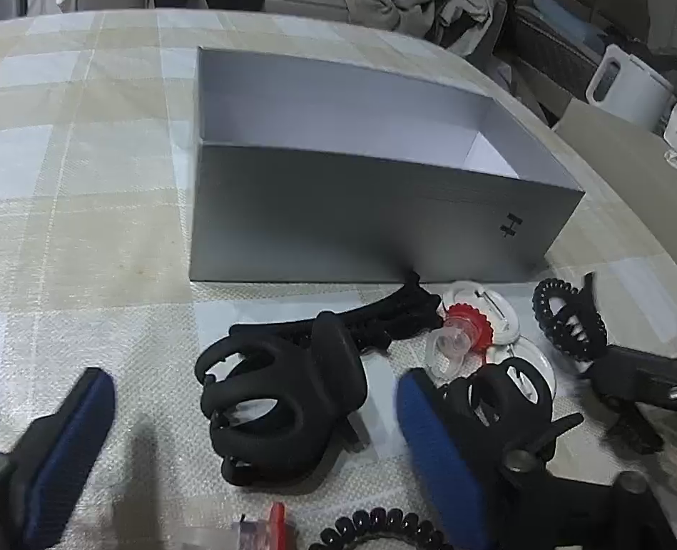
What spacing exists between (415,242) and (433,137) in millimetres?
109

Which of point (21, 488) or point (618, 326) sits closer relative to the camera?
point (21, 488)

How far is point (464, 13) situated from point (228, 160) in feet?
4.638

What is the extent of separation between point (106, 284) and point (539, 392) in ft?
0.566

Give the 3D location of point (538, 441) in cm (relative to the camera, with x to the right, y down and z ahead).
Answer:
(6.6, 5.2, 12.4)

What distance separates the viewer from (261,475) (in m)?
0.123

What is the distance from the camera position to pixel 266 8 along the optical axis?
0.998m

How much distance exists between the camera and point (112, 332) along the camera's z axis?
145mm

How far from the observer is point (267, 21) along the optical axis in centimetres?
47.0

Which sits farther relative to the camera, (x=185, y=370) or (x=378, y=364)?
(x=378, y=364)

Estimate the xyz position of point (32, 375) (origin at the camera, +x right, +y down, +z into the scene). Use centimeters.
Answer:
(-10.4, 3.6, 12.2)

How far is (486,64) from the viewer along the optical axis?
1.470 meters

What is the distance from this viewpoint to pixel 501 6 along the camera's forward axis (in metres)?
1.238

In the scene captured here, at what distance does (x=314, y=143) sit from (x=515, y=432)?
0.174m

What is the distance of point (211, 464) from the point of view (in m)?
0.126

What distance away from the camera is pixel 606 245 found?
31.2cm

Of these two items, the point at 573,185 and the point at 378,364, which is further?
the point at 573,185

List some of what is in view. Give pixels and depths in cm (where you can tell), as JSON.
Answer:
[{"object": "red-and-clear small clip", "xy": [262, 548]}, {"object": "open grey box", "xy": [368, 196], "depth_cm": 16.0}, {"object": "white kettle", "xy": [625, 88]}]
